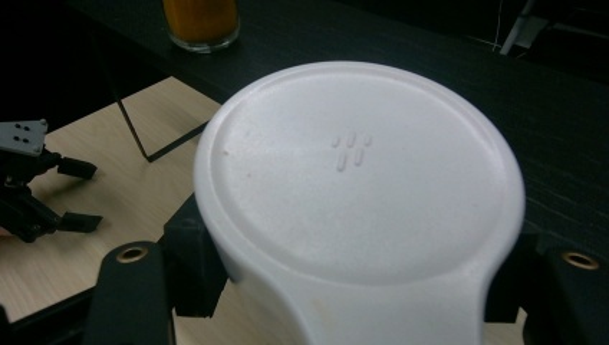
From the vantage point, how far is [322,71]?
0.10m

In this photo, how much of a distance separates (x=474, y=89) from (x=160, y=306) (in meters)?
0.25

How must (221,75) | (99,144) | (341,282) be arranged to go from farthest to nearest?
(99,144), (221,75), (341,282)

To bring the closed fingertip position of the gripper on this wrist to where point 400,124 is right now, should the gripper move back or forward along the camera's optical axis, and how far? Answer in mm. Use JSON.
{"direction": "back", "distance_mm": 29}

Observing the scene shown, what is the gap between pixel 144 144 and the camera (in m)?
0.48

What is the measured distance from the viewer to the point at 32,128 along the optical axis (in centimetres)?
31.7

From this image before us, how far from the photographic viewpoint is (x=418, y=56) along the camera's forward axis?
259 mm

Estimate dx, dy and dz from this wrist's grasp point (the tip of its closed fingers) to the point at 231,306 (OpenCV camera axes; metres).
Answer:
(-0.083, 0.131, 0.206)

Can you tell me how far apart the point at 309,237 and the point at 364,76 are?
54mm

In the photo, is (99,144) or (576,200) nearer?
(576,200)

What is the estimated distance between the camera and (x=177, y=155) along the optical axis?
461 millimetres

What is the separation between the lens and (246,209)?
0.227 ft

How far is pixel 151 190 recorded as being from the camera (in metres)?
0.42

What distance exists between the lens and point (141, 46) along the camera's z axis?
25.1cm

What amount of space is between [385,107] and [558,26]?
2.18 metres

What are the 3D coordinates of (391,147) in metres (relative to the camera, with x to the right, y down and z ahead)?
(0.022, -0.006, 0.079)

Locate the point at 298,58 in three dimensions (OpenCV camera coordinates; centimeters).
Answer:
(-0.5, -9.1, 25.0)

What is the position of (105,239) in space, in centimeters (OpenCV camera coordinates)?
(-23.4, 7.9, 36.6)

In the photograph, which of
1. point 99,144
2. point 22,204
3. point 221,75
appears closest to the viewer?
point 221,75

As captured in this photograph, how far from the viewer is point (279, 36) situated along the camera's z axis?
0.27 metres

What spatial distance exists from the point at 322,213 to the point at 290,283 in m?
0.02

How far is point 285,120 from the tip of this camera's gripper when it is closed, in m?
0.04

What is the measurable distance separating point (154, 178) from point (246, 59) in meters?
0.27

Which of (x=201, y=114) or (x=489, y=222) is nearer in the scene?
(x=489, y=222)

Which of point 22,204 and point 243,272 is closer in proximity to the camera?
point 243,272

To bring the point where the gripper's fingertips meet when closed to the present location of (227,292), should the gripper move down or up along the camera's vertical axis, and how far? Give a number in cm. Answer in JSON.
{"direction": "down", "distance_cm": 12.0}
